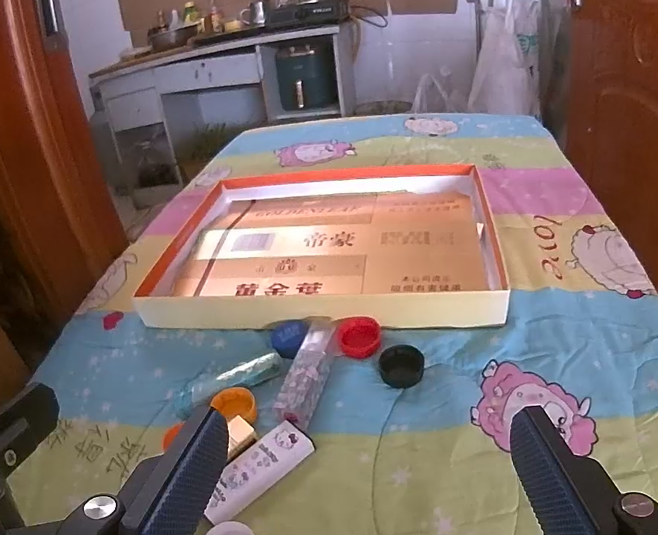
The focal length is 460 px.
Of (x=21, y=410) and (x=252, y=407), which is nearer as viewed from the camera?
(x=21, y=410)

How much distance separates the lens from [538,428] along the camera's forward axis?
0.09 metres

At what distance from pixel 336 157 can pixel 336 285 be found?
31.3cm

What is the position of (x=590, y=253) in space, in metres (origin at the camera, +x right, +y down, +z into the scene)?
(0.241, -0.015, 0.375)

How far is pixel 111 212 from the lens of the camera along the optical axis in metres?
0.49

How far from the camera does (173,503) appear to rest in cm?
8.1

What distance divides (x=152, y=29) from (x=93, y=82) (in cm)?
52.5

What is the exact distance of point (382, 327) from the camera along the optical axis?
1.094 feet

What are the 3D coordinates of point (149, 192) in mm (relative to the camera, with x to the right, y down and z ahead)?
(-928, -388, 2222)

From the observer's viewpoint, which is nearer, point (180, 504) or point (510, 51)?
point (180, 504)

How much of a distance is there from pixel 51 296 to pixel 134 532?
41.6cm

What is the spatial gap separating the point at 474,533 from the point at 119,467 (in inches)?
8.74

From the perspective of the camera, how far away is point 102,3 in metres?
2.11

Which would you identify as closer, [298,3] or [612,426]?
[612,426]

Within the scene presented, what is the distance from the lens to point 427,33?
199.3cm

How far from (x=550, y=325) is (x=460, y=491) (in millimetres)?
151

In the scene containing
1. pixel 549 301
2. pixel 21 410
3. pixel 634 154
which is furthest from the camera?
pixel 634 154

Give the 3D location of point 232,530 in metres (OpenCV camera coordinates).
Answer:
(-0.053, 0.136, 0.208)

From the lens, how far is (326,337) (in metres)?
0.31

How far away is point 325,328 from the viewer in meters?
0.32

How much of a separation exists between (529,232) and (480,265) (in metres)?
0.08

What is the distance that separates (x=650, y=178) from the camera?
69.8 cm

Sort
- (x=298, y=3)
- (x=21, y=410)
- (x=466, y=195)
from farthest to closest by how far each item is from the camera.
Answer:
1. (x=298, y=3)
2. (x=466, y=195)
3. (x=21, y=410)
